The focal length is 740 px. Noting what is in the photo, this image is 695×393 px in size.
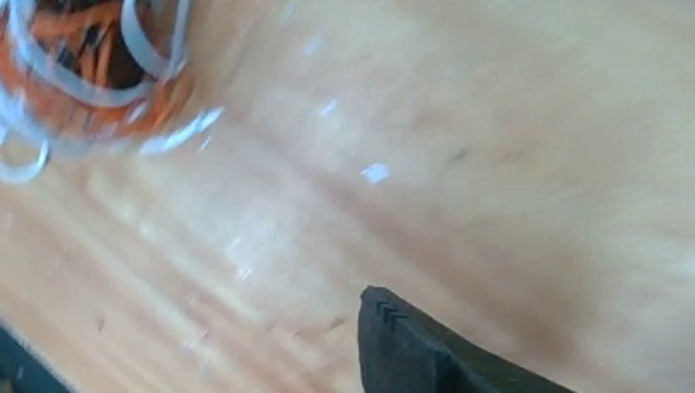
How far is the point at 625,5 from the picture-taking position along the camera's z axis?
0.22 m

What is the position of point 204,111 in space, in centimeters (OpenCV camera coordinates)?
(-5.1, -3.0, 25.7)

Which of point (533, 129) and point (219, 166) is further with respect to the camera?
point (219, 166)

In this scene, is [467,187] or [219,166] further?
[219,166]

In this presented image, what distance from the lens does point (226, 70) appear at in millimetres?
255

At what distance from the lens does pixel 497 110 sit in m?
0.23

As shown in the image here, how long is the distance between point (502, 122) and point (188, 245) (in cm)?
11.3

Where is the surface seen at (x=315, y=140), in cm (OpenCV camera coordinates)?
(-1.2, -1.8, 24.7)

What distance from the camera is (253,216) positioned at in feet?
0.83

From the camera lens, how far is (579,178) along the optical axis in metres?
0.23

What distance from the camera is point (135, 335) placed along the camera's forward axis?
0.27 m

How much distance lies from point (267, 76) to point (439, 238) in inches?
3.08

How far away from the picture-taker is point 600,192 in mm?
226

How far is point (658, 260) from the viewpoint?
0.733ft

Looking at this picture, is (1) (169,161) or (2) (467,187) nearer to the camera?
(2) (467,187)

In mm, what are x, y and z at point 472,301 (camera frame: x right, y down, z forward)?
(36, 32, 236)

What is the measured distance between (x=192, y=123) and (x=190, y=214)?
1.28 inches

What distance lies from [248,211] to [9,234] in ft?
0.35

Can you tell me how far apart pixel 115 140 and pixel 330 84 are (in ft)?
0.28

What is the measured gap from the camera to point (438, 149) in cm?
23.7

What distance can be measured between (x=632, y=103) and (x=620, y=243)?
0.04 metres
